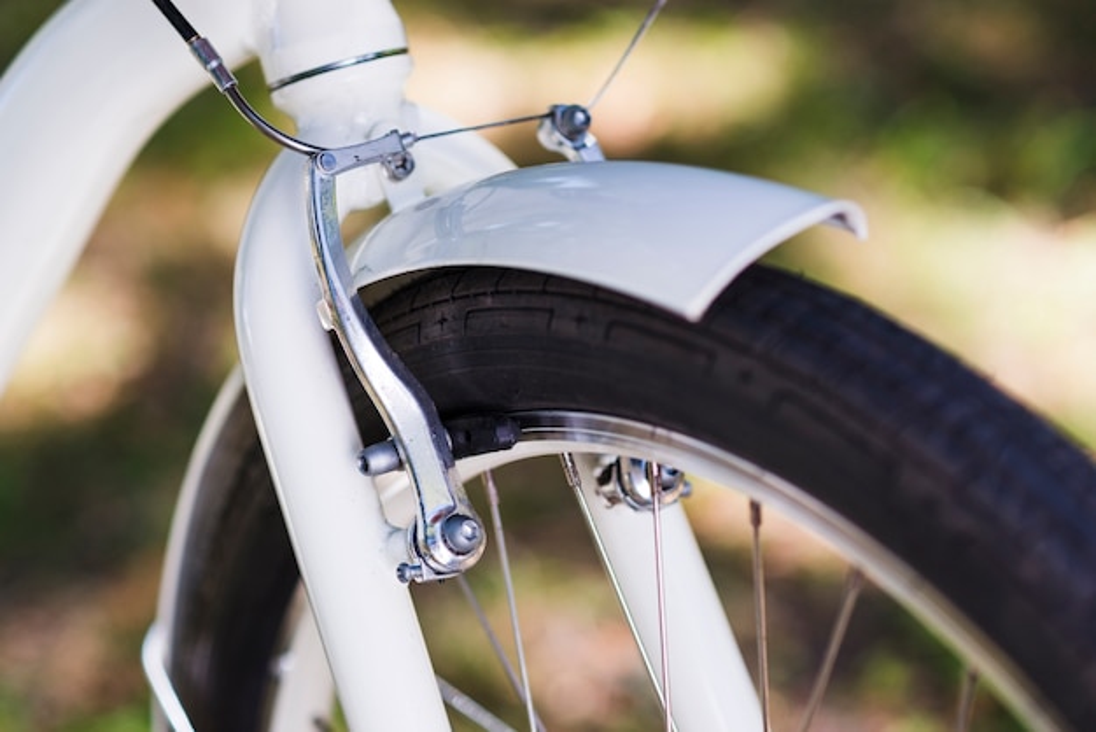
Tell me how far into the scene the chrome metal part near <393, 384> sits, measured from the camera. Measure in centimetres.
57.7 cm
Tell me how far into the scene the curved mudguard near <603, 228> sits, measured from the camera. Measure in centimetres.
54.9 cm
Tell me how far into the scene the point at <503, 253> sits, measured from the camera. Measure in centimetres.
56.9 cm
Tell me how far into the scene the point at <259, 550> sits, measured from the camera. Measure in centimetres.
71.9 cm
